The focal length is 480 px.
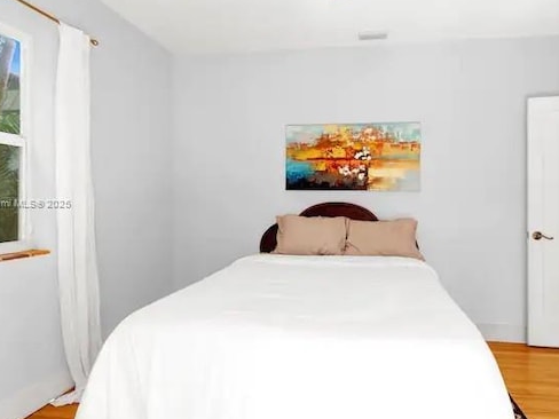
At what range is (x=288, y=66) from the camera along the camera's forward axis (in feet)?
14.5

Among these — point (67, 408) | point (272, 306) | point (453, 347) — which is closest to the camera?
point (453, 347)

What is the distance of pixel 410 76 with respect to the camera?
13.8 ft

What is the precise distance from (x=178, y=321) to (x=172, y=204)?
2797 millimetres

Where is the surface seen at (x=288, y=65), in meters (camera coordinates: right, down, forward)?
(0.08, -1.32, 4.43)

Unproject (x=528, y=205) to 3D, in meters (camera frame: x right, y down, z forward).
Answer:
(2.04, -0.03, 3.96)

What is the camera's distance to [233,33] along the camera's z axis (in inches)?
159

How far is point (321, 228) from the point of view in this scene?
12.9 ft

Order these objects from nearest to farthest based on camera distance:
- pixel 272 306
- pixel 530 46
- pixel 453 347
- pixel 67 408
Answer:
1. pixel 453 347
2. pixel 272 306
3. pixel 67 408
4. pixel 530 46

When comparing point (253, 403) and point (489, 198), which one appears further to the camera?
point (489, 198)

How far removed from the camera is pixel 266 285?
270 cm

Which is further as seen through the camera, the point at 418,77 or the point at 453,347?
the point at 418,77

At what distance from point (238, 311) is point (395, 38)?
2985mm

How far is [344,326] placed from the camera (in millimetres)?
1879

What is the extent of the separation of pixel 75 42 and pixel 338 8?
1803 millimetres

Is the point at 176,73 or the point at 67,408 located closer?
the point at 67,408

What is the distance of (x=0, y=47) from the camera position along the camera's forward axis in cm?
260

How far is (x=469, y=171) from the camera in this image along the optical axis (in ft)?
13.6

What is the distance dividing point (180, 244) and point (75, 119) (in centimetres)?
194

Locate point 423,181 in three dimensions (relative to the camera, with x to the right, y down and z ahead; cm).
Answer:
(125, -24, 421)

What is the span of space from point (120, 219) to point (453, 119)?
2878mm

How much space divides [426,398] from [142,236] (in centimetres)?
296

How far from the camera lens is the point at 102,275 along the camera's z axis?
351 centimetres
